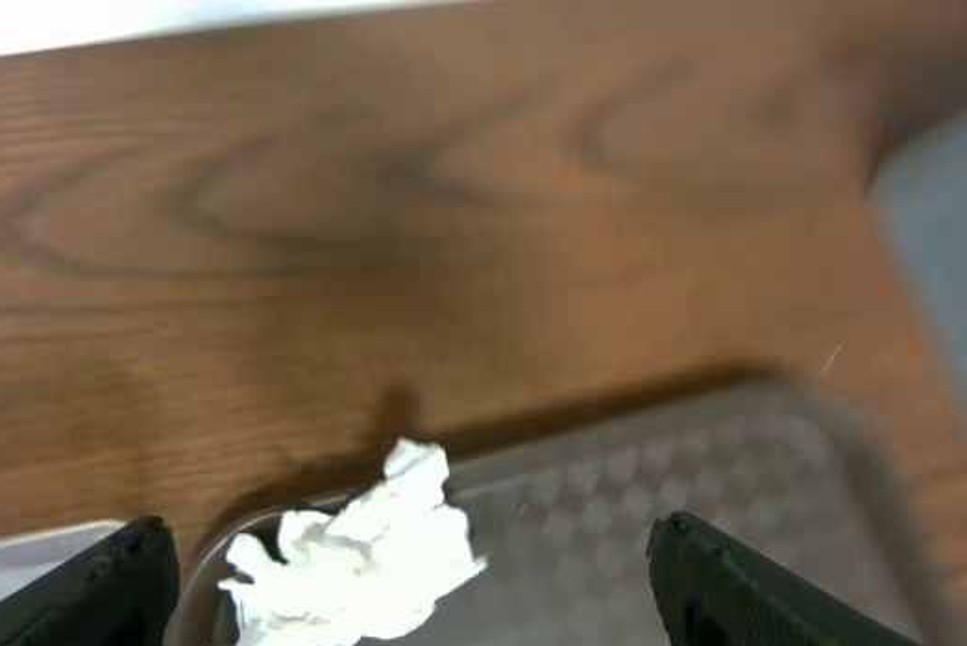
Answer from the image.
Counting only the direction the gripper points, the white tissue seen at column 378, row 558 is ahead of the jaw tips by 10 cm.
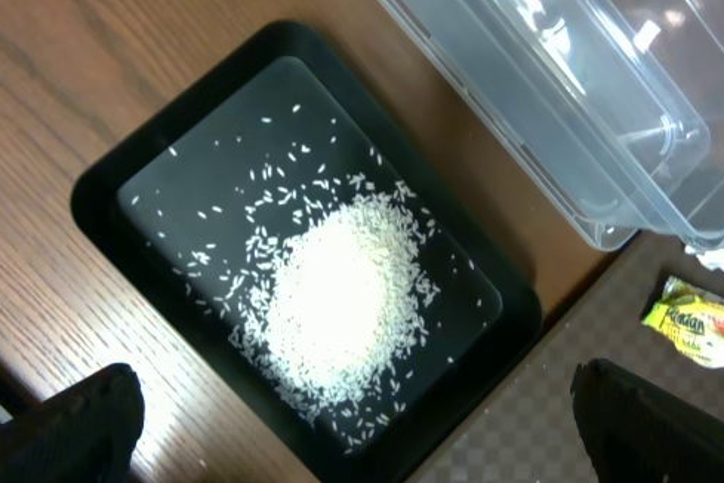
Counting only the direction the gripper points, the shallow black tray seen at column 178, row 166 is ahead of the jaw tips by 24 cm.
